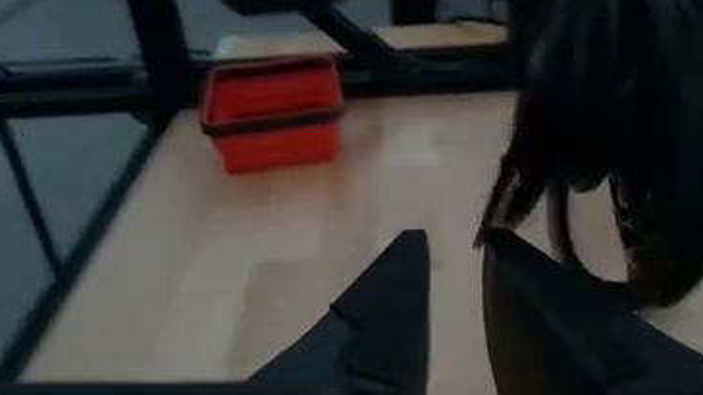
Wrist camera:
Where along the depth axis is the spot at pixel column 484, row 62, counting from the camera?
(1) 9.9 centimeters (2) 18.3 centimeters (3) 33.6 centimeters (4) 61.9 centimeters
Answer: 4
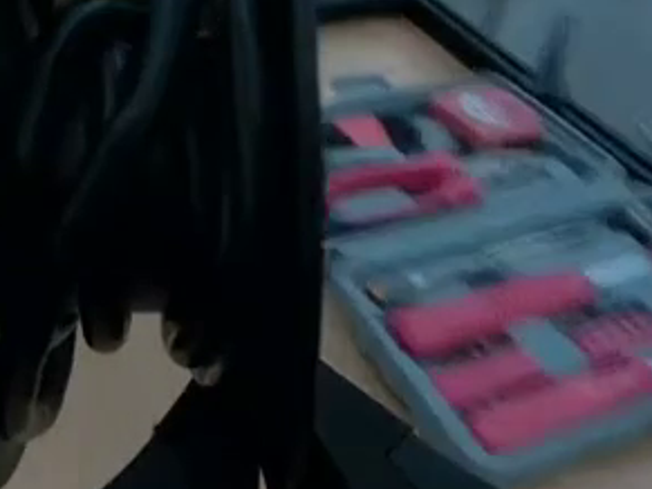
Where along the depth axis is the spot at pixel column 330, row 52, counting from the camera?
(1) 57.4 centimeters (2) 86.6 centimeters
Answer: 1
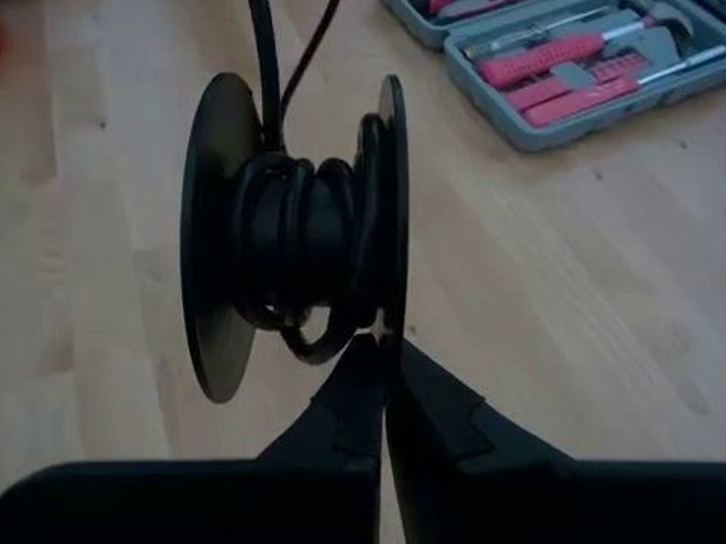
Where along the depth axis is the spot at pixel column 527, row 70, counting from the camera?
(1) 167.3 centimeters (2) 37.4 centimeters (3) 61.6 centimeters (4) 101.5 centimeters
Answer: 2
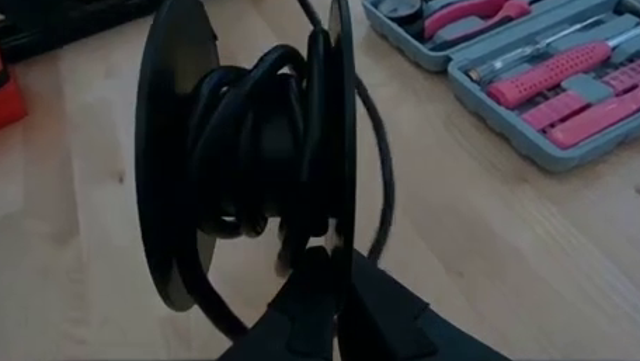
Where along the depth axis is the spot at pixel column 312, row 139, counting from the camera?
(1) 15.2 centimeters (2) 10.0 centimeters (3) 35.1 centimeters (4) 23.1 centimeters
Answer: 2
